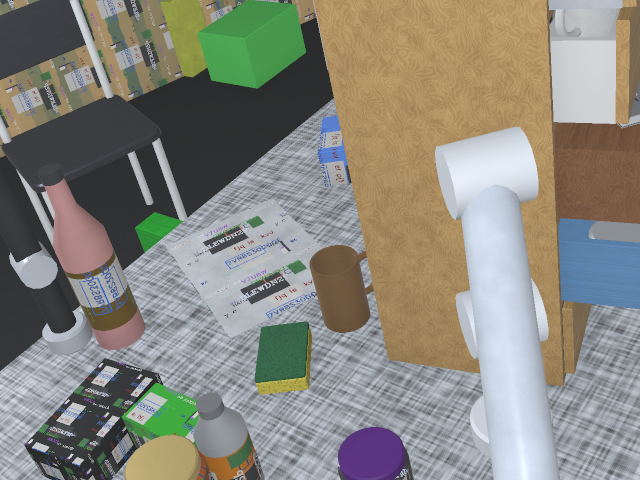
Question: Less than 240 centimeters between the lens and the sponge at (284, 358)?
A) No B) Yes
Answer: B

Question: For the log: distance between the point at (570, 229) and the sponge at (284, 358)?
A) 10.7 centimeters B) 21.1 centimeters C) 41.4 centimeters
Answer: C

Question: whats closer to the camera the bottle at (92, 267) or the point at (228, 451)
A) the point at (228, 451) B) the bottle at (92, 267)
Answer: A

